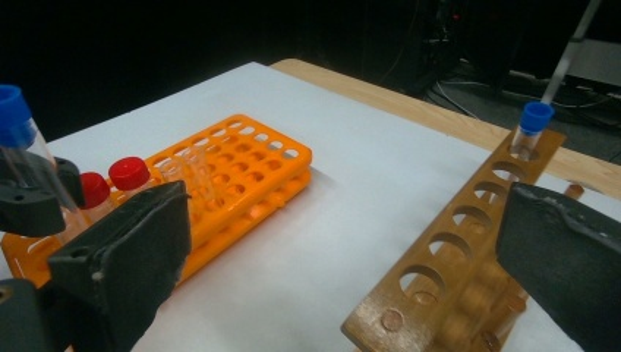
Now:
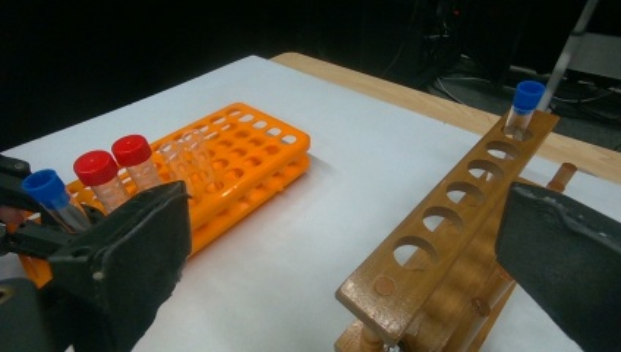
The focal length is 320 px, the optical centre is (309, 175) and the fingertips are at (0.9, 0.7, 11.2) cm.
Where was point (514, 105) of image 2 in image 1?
[520, 125]
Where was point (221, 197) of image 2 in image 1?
[222, 214]
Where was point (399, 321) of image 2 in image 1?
out of view
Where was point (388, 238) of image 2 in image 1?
[395, 266]
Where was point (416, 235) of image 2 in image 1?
[423, 264]
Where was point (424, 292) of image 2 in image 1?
[431, 327]
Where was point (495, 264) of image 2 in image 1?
[501, 288]
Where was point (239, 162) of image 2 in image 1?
[240, 177]
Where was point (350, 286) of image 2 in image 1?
[357, 319]
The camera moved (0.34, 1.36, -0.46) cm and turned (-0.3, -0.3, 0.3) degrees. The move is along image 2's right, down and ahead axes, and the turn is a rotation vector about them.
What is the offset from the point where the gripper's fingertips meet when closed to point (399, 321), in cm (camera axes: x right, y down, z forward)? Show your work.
Same point in image 1: out of view, so can't triangulate
Depth: about 14.2 cm
Right of the camera = (x - centre x) * depth / focal length = (399 - 309) * 14.2 / 320 = 4.0 cm
Down from the camera = (y - centre y) * depth / focal length = (321 - 175) * 14.2 / 320 = 6.5 cm
From the fingertips = (right, down, depth) - fingertips = (4.0, 6.5, 14.2) - (0.9, 0.7, 11.2) = (3.1, 5.8, 3.0) cm
Is that point where the fingertips would close? no
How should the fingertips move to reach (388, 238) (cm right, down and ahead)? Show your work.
Same point in image 1: (395, 266)
Lens distortion: small
Corrected for the turn = (395, 266) rotated by (0.3, 0.3, -0.3) degrees = (397, 264)
Disparity in y = 264 - 238 = 26 px
Pixels from centre = 264 - 175 = 89 px
Depth = (focal length * move down - pixels from centre * move ahead) / disparity = (320 * 1.36 - 89 * (-0.46)) / 26 = (435.2 - (-40.94)) / 26 = 476.14 / 26 = 18.3 cm
Right of the camera = (x - centre x) * depth / focal length = (388 - 309) * 18.3 / 320 = 4.5 cm
Down from the camera = (y - centre y) * depth / focal length = (238 - 175) * 18.3 / 320 = 3.6 cm
From the fingertips = (right, down, depth) - fingertips = (4.5, 3.6, 18.3) - (0.9, 0.7, 11.2) = (3.6, 2.9, 7.1) cm
Is that point where the fingertips would close? no
